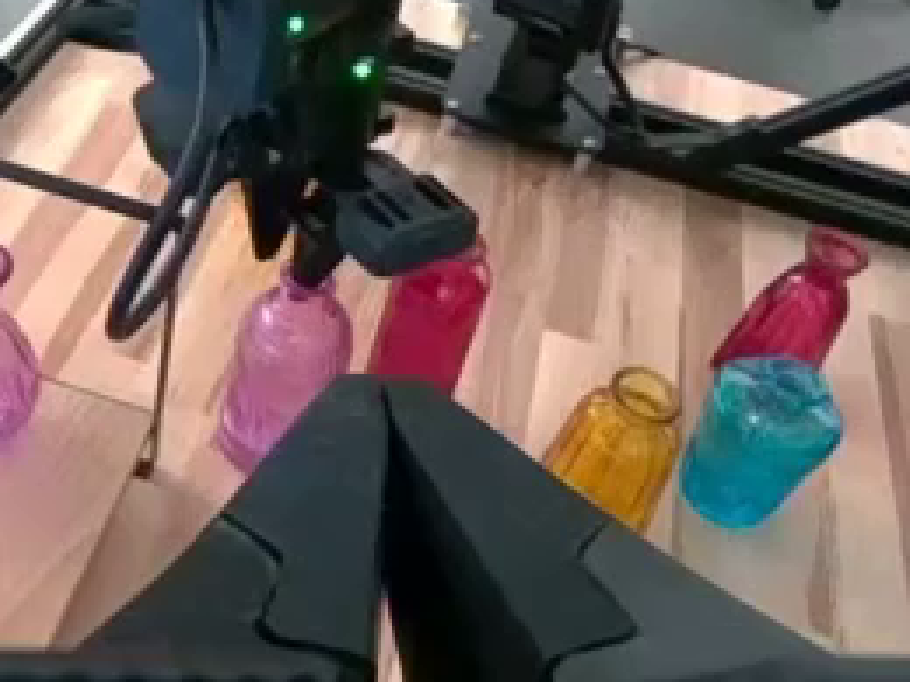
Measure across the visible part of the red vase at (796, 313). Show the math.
True span: about 5.1 cm
Edges: (764, 290), (835, 341)
Span in the image = sqrt((835 - 764)^2 + (341 - 290)^2) = 87 px
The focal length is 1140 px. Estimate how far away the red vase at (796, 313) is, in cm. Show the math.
Distance from the camera = focal length * true span / span in the image = 1140 * 5.1 / 87 = 66.8 cm
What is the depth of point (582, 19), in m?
0.809
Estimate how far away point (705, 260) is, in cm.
81.2
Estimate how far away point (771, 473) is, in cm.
60.3
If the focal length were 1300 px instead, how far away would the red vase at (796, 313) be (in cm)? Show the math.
Distance from the camera = focal length * true span / span in the image = 1300 * 5.1 / 87 = 76.2 cm
